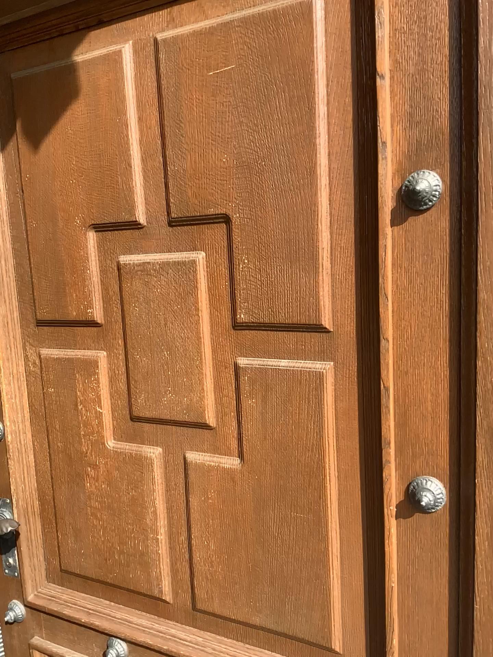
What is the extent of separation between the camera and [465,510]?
0.92 m

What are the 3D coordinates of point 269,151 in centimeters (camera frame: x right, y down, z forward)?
(4, -31, 101)

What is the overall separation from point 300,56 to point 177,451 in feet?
2.73

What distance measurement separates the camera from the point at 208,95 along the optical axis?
3.45 feet

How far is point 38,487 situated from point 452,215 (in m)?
1.20

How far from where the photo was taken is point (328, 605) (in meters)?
1.09

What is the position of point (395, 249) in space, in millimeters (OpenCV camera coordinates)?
(254, -123, 931)

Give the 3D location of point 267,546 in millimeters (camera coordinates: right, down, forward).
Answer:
(45, 464, 1130)

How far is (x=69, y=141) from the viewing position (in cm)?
123

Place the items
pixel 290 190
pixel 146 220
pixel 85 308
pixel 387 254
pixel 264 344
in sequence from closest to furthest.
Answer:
pixel 387 254 → pixel 290 190 → pixel 264 344 → pixel 146 220 → pixel 85 308

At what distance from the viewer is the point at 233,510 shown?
1156mm

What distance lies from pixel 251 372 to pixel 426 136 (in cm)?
53

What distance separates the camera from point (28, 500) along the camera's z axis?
1446mm

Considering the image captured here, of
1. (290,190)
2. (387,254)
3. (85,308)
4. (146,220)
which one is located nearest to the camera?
(387,254)

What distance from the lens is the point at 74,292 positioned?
128 cm

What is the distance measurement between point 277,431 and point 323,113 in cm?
60

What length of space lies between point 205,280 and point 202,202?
0.15 metres

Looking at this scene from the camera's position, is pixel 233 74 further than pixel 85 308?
No

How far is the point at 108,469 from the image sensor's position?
4.27ft

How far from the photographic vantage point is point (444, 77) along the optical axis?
0.85 meters

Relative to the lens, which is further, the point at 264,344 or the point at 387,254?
the point at 264,344

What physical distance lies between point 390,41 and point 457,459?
69 cm

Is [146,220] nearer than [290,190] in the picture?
No
